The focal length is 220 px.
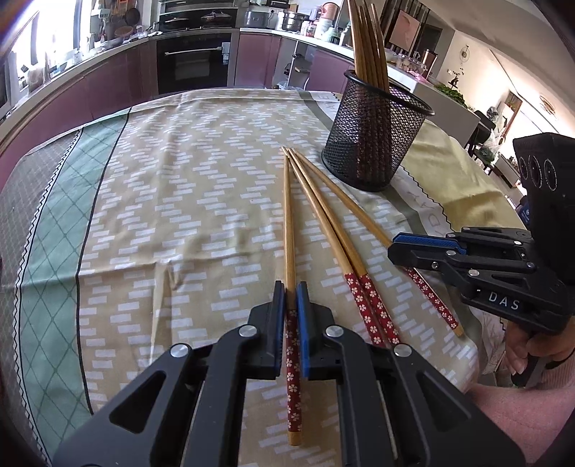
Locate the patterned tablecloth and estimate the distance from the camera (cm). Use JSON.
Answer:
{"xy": [180, 201], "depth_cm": 15.4}

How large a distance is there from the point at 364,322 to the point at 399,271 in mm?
55

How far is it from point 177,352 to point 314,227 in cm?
12.6

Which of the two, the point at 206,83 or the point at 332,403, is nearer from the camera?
the point at 332,403

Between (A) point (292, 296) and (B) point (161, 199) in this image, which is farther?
(B) point (161, 199)

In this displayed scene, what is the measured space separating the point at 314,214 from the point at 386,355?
12.1 centimetres

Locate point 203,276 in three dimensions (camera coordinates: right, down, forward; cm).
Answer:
(-5.2, 2.6, 12.5)

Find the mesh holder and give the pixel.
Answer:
(374,144)

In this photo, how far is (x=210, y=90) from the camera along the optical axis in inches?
10.72

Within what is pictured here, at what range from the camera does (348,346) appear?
0.224ft

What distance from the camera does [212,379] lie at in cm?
5.3

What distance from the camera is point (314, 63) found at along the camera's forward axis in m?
1.081

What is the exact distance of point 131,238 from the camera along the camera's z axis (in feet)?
0.417

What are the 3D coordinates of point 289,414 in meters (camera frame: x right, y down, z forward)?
(0.000, 0.094, 0.085)

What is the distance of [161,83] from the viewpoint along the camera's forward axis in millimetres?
1596

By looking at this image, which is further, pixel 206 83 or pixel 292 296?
pixel 206 83

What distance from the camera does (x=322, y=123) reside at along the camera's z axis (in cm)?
27.8

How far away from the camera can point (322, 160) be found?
0.217 m

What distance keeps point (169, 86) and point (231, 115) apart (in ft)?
7.479
